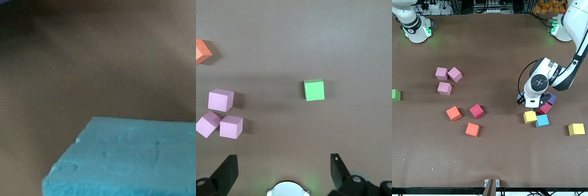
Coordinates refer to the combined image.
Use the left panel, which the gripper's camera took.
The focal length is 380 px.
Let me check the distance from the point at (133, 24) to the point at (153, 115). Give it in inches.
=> 2 in
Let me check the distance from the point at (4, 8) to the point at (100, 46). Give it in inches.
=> 2 in
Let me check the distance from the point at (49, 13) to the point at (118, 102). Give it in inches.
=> 2 in
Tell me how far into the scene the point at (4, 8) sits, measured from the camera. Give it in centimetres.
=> 19 cm
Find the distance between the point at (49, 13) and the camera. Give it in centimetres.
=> 18 cm
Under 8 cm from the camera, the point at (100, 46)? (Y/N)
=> N
